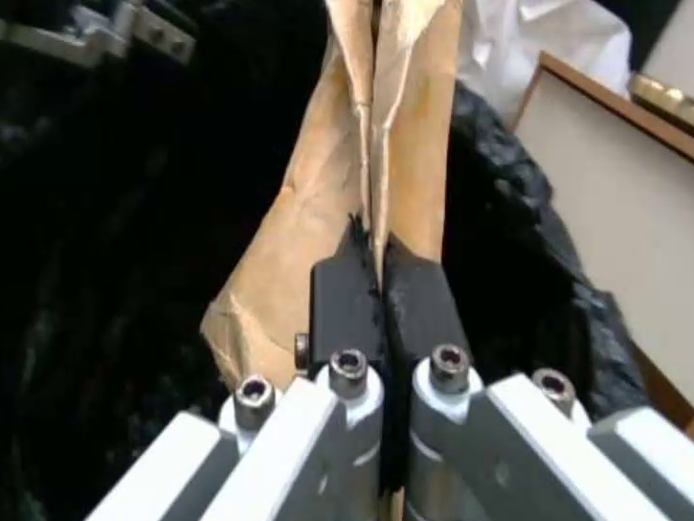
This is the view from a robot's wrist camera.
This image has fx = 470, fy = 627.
I'd like the distance from the camera to pixel [394, 211]. Report lengths in m. -> Depth: 0.141 m.
What depth does the camera see pixel [304, 221] at in m? -> About 0.157 m.
Let me know the depth of pixel [348, 179]. Report lengths in m. -> Pixel [348, 179] sits about 0.155 m away.
Depth to pixel [620, 112], please. Report lengths in m. -> Estimated at 0.575 m.
How far back from the lens is pixel [672, 342] in m? -> Its depth is about 0.495 m.
Pixel [369, 265] vs pixel [687, 311], which is nearer the lens? -> pixel [369, 265]
